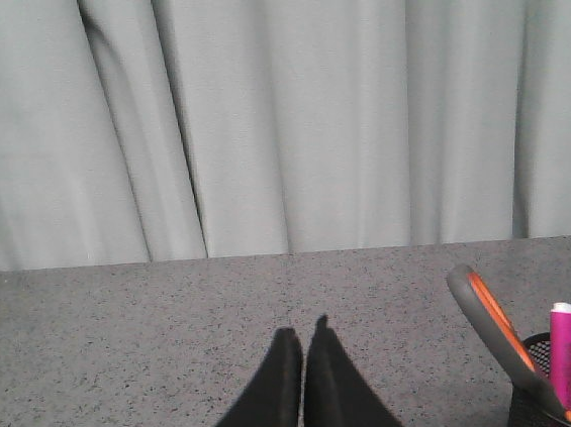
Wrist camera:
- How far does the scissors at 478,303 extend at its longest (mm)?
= 96
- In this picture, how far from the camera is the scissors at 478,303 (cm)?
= 25.5
